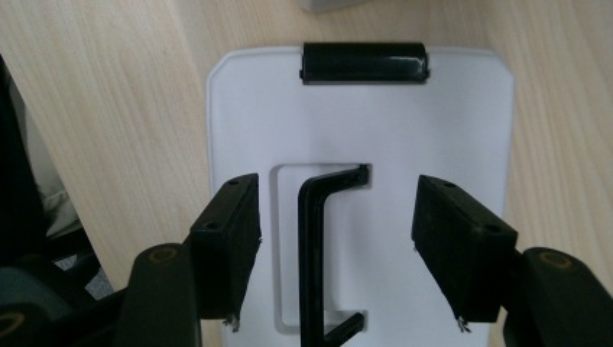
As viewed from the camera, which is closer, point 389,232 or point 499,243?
point 499,243

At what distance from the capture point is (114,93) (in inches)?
7.73

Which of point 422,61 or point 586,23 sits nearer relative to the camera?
point 422,61

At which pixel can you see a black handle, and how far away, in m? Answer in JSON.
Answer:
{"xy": [318, 253], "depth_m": 0.163}

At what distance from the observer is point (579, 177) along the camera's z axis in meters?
0.217

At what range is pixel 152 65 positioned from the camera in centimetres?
19.4

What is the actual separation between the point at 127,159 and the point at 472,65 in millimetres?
217

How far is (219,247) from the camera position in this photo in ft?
0.229

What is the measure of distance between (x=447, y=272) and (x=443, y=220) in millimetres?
13

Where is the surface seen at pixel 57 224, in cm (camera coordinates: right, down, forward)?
(-26.6, 5.5, 33.3)

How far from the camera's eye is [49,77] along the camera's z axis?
194 millimetres

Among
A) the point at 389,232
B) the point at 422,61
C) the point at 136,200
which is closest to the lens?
the point at 422,61

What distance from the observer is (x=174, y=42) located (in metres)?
0.192

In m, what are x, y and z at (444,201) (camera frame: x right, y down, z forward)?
(0.037, 0.008, 0.084)

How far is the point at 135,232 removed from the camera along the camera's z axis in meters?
0.214

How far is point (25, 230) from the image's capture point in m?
0.317

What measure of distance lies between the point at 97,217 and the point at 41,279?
0.152ft

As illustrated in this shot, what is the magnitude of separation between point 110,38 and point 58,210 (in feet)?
0.737
